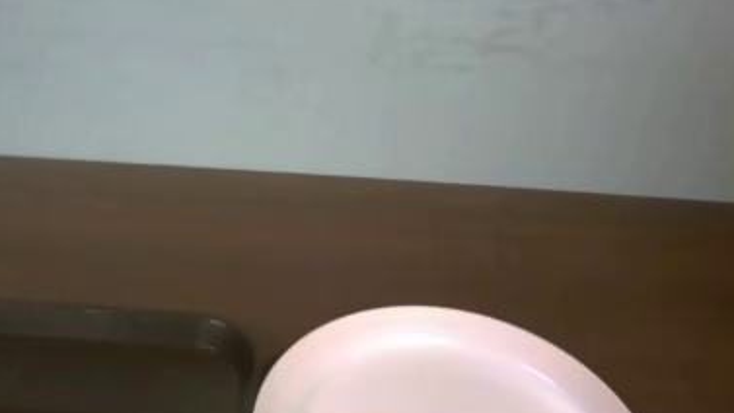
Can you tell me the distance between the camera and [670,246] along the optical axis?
54.1 cm

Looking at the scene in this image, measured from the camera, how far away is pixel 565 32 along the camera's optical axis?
0.568 m

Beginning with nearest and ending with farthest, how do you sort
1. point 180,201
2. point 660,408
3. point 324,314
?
point 660,408
point 324,314
point 180,201

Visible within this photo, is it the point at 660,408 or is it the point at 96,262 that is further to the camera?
the point at 96,262

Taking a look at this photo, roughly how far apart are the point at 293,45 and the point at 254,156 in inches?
4.53

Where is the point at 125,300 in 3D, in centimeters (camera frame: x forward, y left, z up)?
(41.6, 16.4, -6.4)

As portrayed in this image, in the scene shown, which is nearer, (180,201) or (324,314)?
(324,314)

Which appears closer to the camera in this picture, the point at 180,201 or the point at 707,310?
the point at 707,310

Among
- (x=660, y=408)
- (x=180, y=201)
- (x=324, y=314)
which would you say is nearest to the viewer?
(x=660, y=408)

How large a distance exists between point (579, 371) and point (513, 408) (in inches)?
1.70

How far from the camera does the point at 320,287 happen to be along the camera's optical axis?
44.9 centimetres

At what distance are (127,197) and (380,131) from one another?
0.790 ft

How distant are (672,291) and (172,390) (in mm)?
363

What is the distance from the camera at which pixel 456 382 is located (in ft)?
1.158

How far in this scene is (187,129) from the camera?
60.8 cm

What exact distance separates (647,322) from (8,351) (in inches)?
16.24

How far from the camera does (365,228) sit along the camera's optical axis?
0.534 meters

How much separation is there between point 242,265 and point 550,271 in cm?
23.4

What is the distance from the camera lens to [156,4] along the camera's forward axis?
55.9 cm

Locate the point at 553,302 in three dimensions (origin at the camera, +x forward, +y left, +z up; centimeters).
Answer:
(45.1, -13.1, -6.9)

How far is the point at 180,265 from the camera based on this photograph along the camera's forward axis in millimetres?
460

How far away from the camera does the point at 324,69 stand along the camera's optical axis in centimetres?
58.3

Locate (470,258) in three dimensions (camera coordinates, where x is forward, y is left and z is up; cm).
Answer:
(50.1, -8.0, -4.1)
